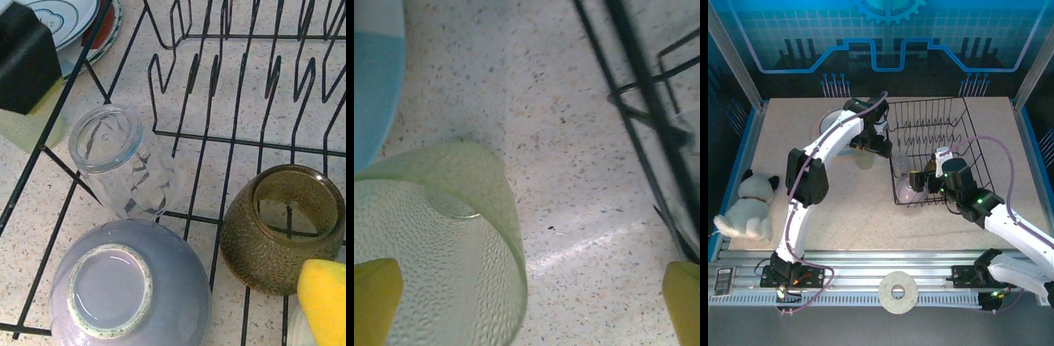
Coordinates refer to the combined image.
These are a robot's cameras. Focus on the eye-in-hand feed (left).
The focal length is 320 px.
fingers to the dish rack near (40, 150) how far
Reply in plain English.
Straight-line range from the fingertips to the dish rack near (40, 150): 14.2 centimetres.
